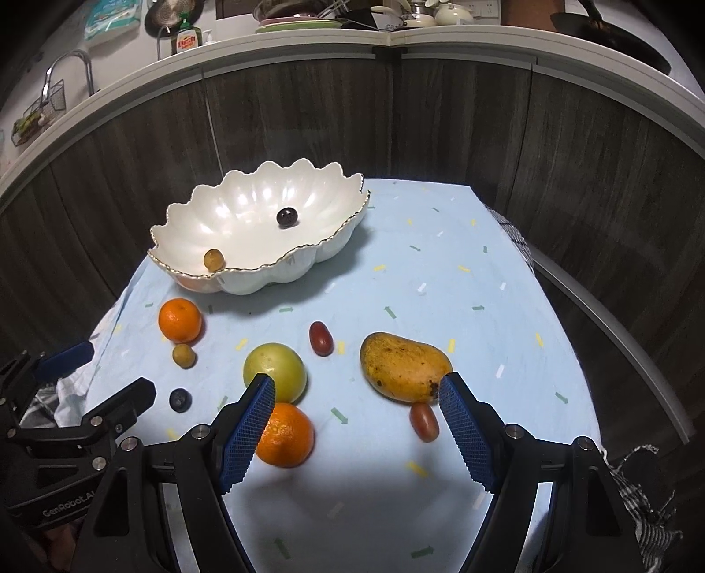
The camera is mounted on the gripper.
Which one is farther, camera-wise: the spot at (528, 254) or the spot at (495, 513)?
spot at (528, 254)
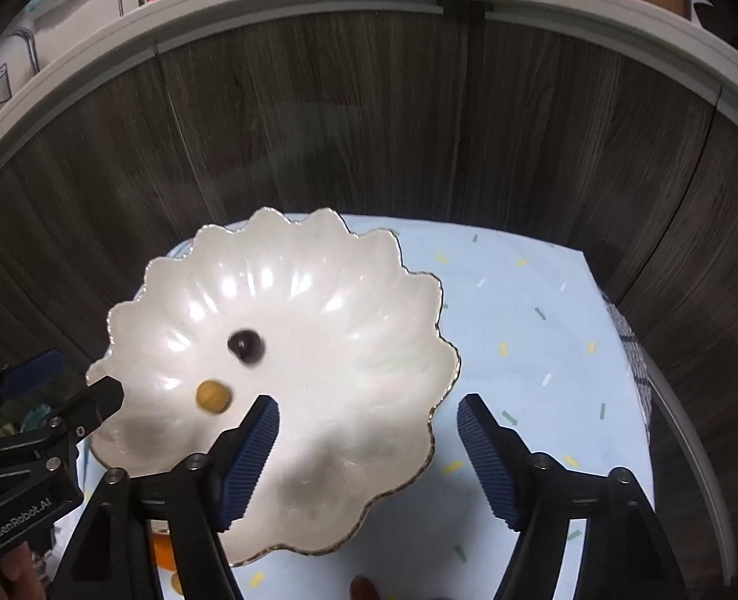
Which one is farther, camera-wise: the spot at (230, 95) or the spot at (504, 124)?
spot at (504, 124)
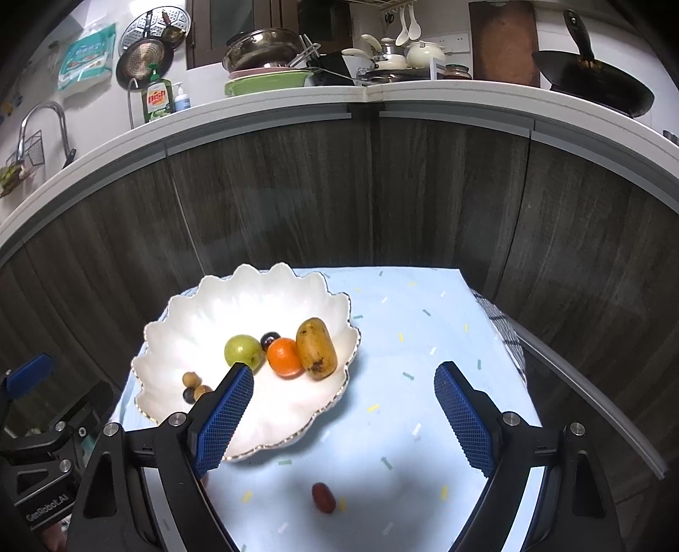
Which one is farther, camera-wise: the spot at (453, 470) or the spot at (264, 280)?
spot at (264, 280)
